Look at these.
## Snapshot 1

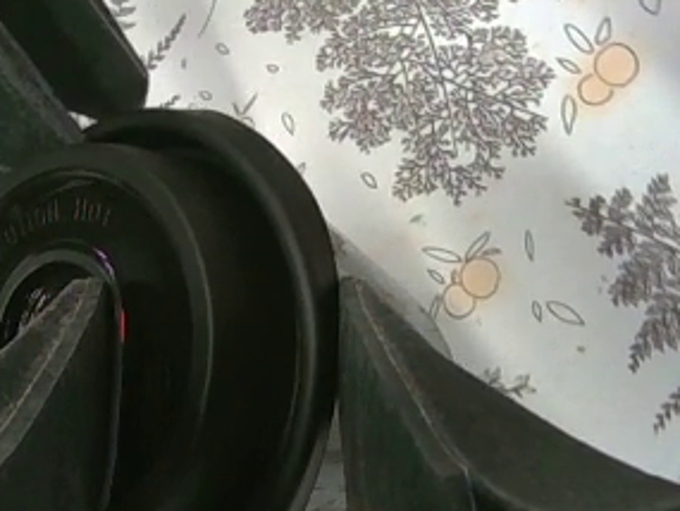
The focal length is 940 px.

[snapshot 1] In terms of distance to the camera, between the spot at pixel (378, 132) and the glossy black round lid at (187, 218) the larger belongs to the spot at pixel (378, 132).
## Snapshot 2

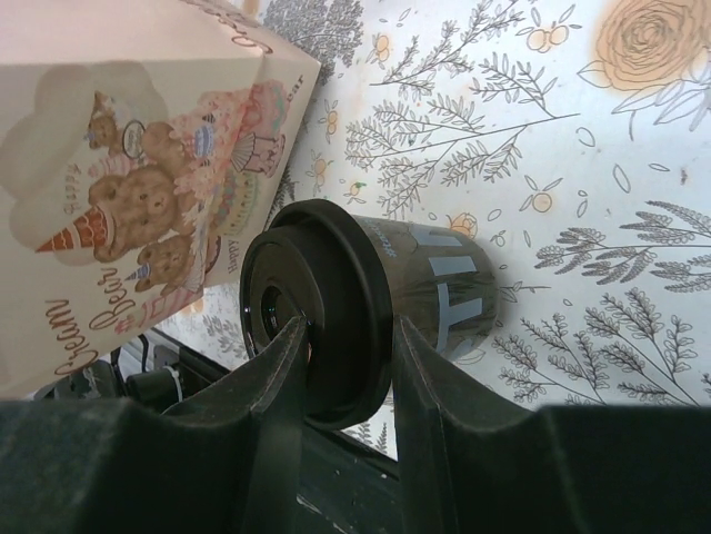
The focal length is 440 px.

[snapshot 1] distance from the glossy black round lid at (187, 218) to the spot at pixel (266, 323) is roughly 2 cm
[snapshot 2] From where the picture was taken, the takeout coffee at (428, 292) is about 17 cm away.
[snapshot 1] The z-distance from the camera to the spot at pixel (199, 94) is 29 cm.
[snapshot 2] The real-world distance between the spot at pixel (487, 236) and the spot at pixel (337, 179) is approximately 13 cm.
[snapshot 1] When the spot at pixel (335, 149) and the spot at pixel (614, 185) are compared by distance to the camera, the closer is the spot at pixel (614, 185).
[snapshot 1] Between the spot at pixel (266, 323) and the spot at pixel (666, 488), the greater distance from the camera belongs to the spot at pixel (266, 323).
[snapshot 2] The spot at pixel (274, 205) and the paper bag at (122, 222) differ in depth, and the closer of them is the paper bag at (122, 222).
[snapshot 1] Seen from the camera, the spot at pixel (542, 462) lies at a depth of 8 cm.
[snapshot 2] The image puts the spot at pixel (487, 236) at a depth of 23 cm.
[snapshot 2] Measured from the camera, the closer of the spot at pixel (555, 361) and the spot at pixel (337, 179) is the spot at pixel (555, 361).
